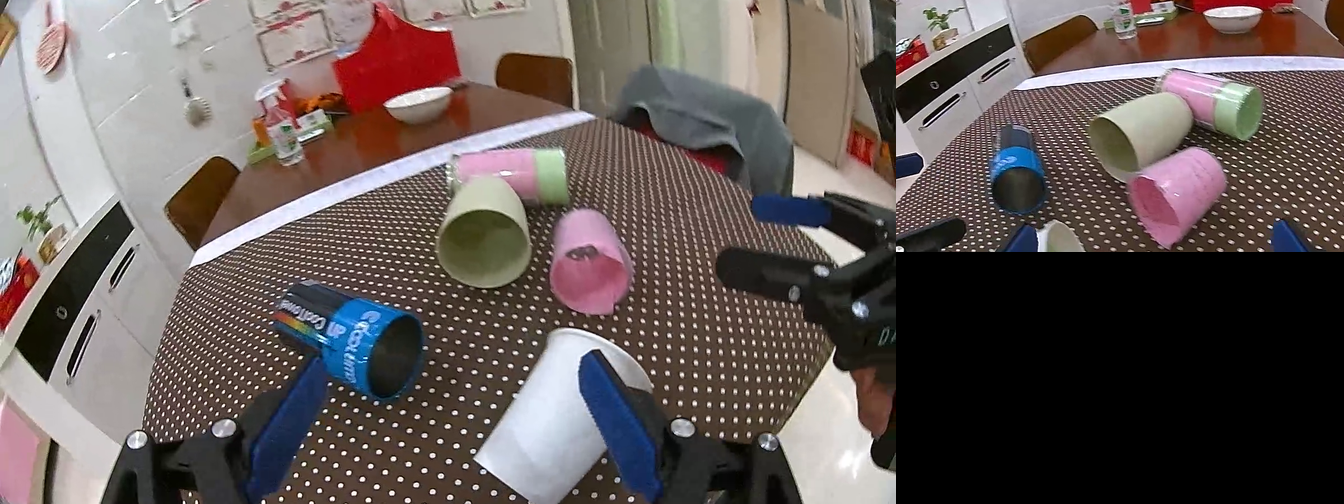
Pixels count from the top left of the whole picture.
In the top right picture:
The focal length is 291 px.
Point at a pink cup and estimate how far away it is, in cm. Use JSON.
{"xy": [1177, 193], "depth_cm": 22.0}
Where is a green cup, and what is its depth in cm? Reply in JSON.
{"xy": [1140, 135], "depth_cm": 28.0}
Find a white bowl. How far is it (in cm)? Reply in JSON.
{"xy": [1232, 18], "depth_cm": 70.1}
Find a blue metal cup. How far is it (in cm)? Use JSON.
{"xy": [1017, 170], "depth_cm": 29.2}
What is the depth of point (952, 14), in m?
1.335
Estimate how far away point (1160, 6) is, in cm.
114.3
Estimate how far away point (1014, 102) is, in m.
0.607
